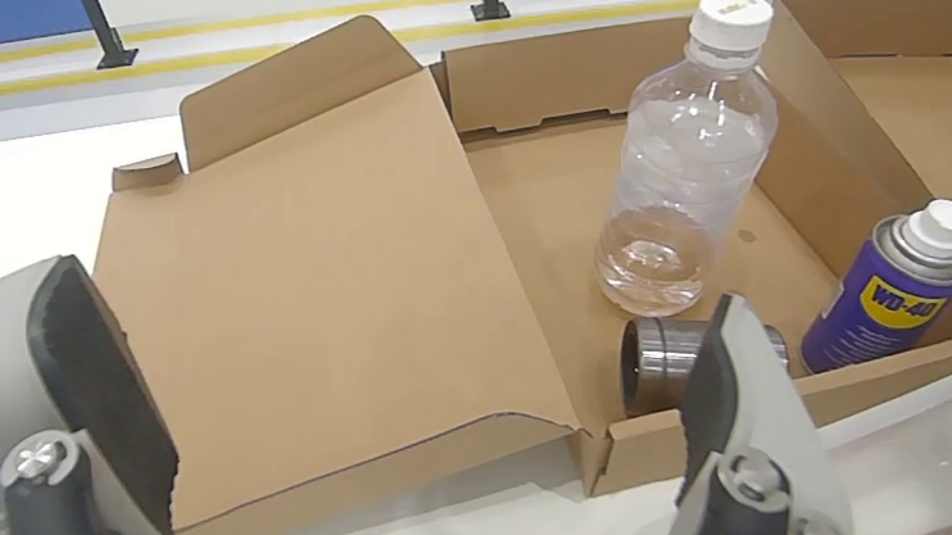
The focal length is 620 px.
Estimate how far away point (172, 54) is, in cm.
225.4
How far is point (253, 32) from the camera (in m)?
2.312
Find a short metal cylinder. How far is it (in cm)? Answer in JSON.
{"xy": [657, 349], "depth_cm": 29.7}
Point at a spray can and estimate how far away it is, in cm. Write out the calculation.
Position in the image: (920, 259)
Opposite edges: (854, 261), (927, 323)
Span in pixels = √((927 - 854)² + (323 - 261)²) = 96 px
Actual span ≈ 4.2 cm
Depth = focal length × actual span / span in pixels = 620 × 4.2 / 96 = 27.1 cm
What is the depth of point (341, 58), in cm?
45.2
